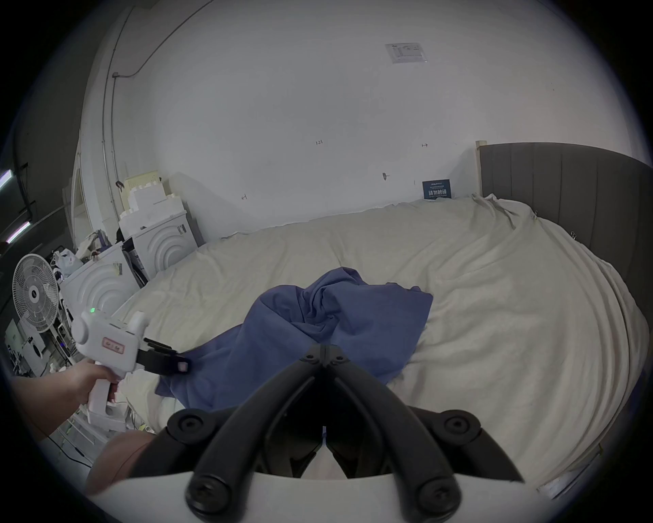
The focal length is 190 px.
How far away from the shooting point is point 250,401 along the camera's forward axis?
0.054m

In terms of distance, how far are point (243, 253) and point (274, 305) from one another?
0.599m

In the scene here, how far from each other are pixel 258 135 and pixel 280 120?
0.180 meters

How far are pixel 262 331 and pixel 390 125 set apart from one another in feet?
3.834

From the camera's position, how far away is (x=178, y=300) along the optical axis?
21.73 inches

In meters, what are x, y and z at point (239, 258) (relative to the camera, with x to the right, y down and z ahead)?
(-0.377, -0.015, 0.782)

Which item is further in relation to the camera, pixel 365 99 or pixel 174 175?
pixel 174 175

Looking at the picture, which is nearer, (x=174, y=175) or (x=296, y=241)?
(x=296, y=241)

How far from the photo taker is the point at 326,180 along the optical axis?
44.06 inches

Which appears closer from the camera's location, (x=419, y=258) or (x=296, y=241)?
(x=419, y=258)

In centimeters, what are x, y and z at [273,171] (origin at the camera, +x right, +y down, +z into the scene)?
(-34.8, -59.3, 115.8)

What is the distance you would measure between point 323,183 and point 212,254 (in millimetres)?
787

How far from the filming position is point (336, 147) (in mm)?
1013

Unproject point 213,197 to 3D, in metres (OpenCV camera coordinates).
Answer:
(-0.925, -0.521, 1.344)

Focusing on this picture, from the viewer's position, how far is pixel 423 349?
237 mm

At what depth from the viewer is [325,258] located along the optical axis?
1.853 ft

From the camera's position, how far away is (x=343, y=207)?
1.173 meters

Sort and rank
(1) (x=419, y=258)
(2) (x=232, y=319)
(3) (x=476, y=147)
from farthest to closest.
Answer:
(3) (x=476, y=147) > (1) (x=419, y=258) > (2) (x=232, y=319)

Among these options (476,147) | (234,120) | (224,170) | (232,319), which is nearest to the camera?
(232,319)

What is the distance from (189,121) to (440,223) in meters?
1.910

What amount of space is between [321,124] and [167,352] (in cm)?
124.0

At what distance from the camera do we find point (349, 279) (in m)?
0.327

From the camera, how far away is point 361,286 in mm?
304
